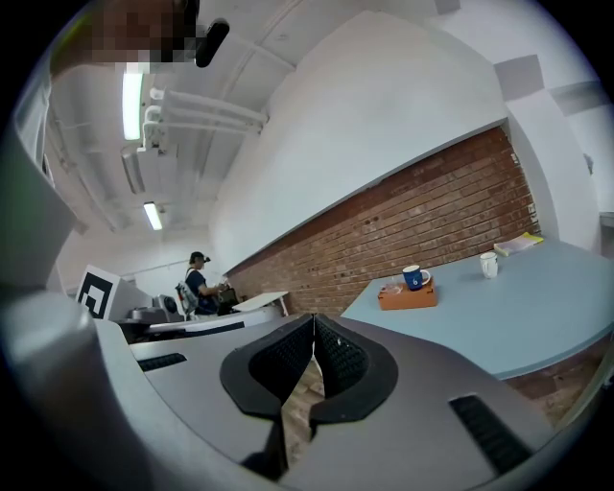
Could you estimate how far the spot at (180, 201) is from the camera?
Estimated at 258.6 centimeters.
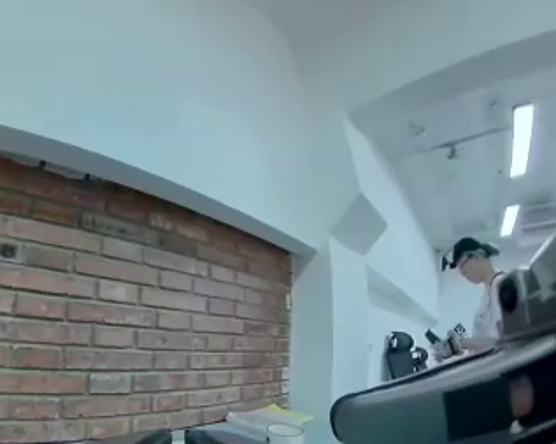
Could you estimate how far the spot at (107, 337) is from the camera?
Estimated at 49.1 centimeters.
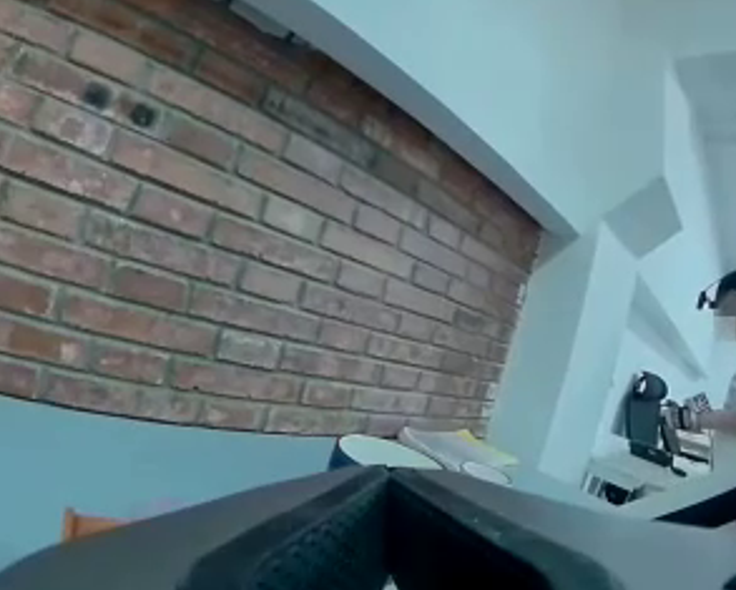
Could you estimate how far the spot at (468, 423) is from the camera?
Estimated at 102.4 centimeters.
